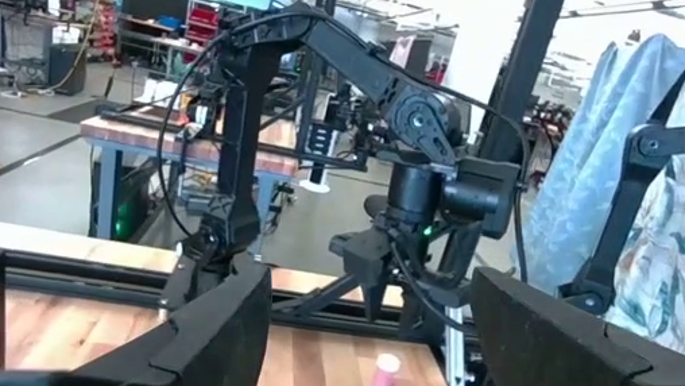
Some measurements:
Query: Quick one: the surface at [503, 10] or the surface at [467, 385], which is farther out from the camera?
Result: the surface at [503, 10]
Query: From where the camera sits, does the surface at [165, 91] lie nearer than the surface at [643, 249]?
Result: yes
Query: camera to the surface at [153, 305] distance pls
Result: 2.1 ft
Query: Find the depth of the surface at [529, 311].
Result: 0.3 ft
